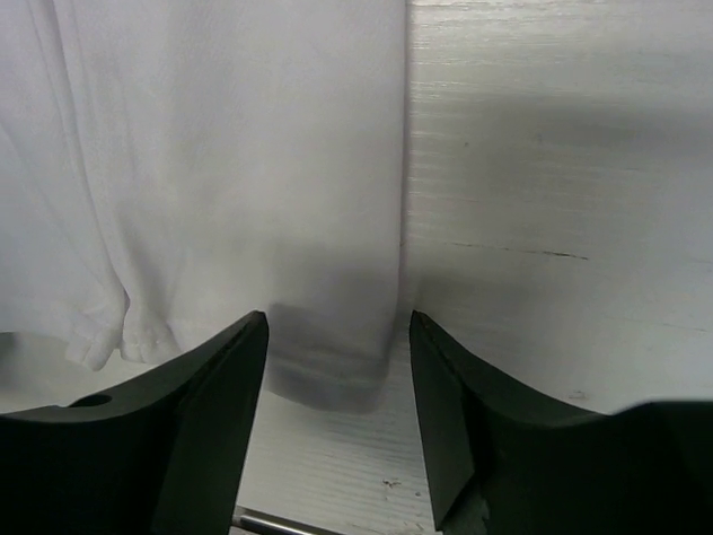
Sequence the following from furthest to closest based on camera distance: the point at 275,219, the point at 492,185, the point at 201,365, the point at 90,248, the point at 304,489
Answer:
the point at 304,489 > the point at 90,248 > the point at 275,219 > the point at 492,185 > the point at 201,365

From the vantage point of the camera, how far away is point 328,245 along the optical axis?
0.145 metres

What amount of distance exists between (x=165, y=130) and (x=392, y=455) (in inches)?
5.81

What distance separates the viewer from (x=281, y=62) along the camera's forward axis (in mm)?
124

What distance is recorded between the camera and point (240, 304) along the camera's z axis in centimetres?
16.5

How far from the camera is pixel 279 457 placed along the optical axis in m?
0.198

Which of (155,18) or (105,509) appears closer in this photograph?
(105,509)

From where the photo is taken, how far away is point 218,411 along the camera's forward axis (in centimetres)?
9.8

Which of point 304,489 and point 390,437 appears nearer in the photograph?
point 390,437

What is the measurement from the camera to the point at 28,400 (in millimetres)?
231

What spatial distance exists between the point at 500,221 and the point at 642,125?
4.1 centimetres

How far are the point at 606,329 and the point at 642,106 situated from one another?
6.4cm

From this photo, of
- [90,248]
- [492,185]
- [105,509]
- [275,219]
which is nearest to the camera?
[105,509]

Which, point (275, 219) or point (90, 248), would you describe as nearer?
point (275, 219)

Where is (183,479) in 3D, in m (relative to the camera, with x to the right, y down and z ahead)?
(-0.031, 0.038, 0.079)

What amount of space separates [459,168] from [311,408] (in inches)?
4.39

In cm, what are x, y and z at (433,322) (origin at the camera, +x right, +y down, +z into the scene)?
(2.3, 1.6, 13.3)

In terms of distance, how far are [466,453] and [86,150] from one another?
15.6cm

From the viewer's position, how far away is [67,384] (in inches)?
8.51

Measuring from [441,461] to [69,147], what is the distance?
0.521ft

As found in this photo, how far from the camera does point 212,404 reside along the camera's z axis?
0.307 feet

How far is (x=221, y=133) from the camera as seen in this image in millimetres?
138

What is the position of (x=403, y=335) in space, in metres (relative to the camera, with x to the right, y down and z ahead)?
(0.016, 0.024, 0.153)
